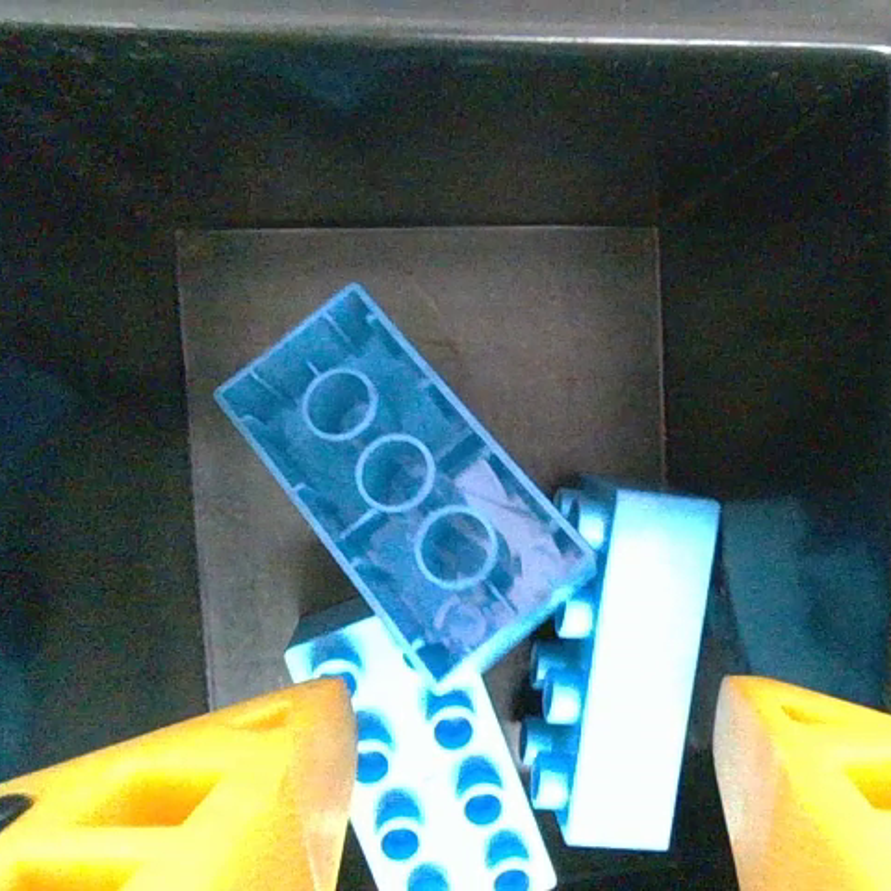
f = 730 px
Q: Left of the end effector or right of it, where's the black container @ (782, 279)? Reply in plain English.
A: Relative to my fingers, the black container @ (782, 279) is on my right.
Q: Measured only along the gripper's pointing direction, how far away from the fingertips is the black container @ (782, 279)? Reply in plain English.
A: Looking down the gripper's axis, the fingertips are behind the black container @ (782, 279) by 41 millimeters.
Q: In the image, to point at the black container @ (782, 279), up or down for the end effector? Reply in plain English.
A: For pointing at the black container @ (782, 279), the required shift in the wrist image is up.
